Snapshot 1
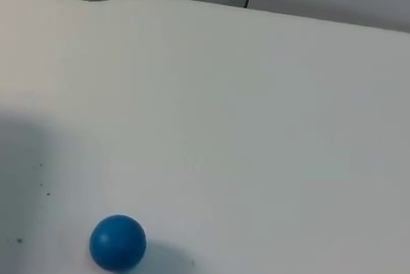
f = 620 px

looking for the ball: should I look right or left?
left
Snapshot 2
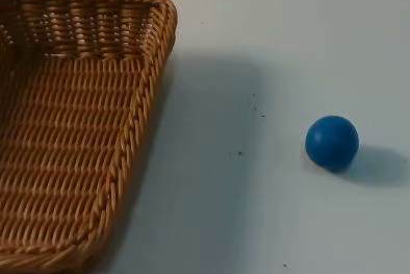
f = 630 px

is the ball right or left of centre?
right
